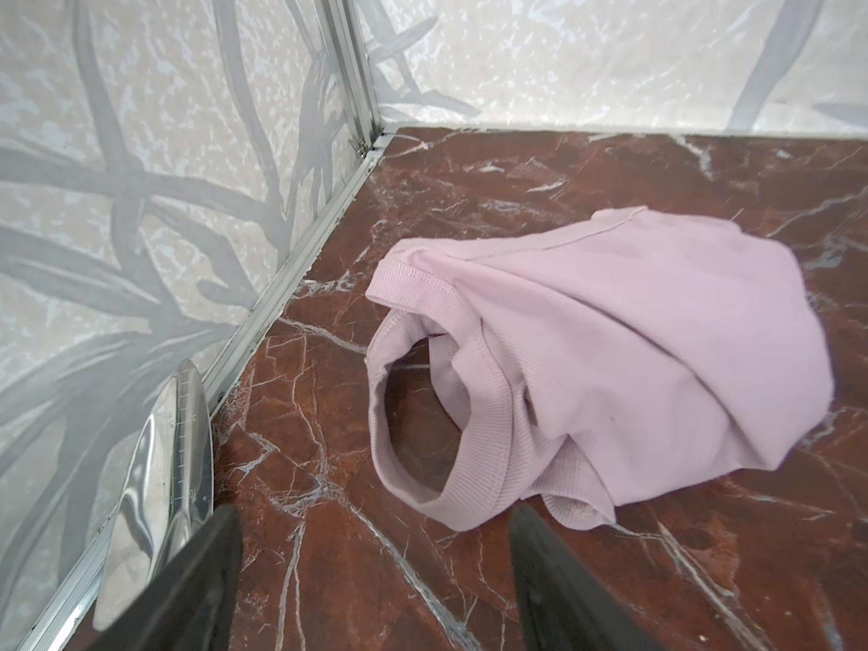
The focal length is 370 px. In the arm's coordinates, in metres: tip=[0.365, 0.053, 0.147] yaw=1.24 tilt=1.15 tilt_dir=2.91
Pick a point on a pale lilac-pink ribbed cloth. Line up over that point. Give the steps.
Pale lilac-pink ribbed cloth: pixel (631, 362)
Where the gripper would land: (431, 587)
Offset right in the image: about 0.104 m
Offset up in the image: about 0.070 m
Image right, in the arm's axes = (cos(yaw), sin(yaw)) = (cos(1.24), sin(1.24)) = (0.325, 0.946)
Image up, in the arm's axes = (-sin(yaw), cos(yaw)) = (-0.946, 0.325)
Move = offset right * image right + offset up * image up = 0.104 * (0.325, 0.946) + 0.070 * (-0.946, 0.325) = (-0.032, 0.121) m
Target = tip + move = (0.365, 0.053) + (-0.032, 0.121) = (0.333, 0.174) m
Length of the move = sqrt((-0.032)^2 + 0.121^2) = 0.125 m
Lined up already (within 0.02 m)? 0.125 >= 0.02, so no
